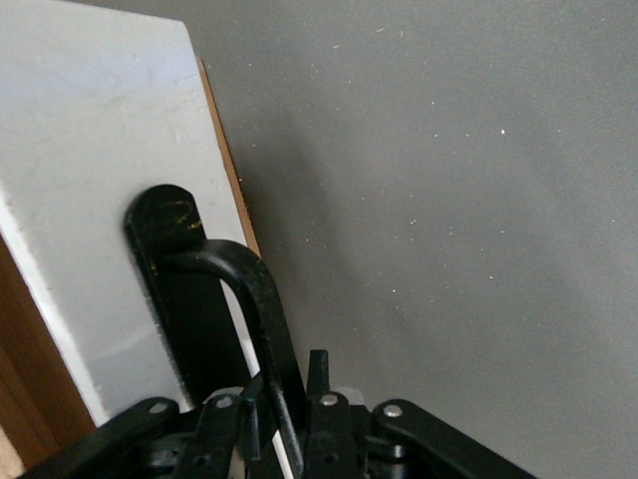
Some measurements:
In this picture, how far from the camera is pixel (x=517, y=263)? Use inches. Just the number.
9.9
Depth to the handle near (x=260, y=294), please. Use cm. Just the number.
12.1
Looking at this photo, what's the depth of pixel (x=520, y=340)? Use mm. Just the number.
271
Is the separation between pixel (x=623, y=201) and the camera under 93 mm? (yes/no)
No
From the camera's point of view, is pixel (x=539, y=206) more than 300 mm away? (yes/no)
No
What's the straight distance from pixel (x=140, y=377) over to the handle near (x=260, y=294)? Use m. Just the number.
0.047
